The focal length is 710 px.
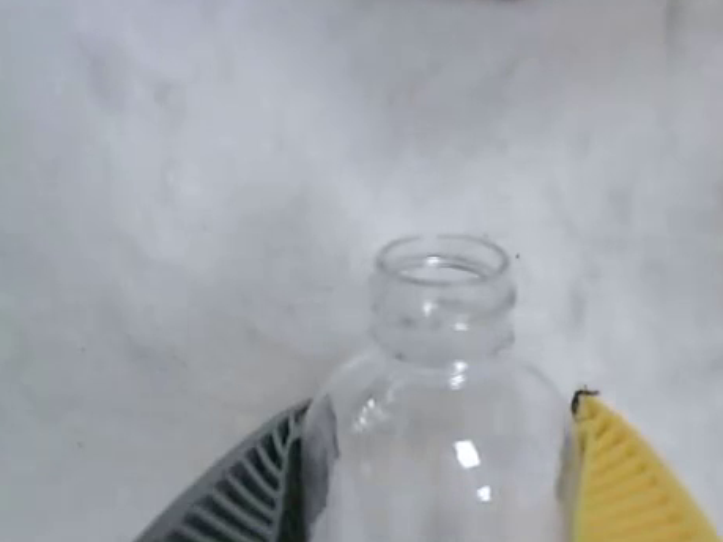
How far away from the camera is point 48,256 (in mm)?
167

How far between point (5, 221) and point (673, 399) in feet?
0.49

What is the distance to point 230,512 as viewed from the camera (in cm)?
11.0

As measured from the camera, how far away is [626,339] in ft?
0.46

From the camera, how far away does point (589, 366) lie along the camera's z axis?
14.1 centimetres

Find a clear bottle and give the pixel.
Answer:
(440, 467)

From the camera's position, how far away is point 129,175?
6.36 inches

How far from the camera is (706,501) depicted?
0.14 meters

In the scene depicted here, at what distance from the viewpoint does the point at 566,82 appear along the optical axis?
139mm

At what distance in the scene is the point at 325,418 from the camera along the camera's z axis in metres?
0.14

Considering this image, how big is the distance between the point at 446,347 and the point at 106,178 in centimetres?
8.3

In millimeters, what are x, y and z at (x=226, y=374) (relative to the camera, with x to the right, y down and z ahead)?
(-30, 23, 160)

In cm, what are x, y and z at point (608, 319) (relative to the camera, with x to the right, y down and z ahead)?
(5.0, 1.0, 14.0)

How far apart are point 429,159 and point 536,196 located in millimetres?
23

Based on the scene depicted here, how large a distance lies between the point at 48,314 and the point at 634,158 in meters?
0.13
